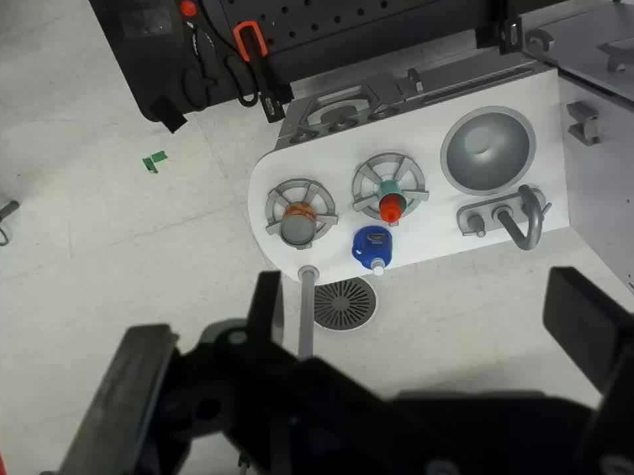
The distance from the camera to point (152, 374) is 10 cm.
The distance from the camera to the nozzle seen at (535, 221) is 82 cm.
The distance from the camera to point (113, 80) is 126 cm.
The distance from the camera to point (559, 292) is 15 cm.
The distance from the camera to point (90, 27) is 120 cm.
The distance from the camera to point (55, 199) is 142 cm.
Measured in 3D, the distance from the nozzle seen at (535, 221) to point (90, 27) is 111 cm.
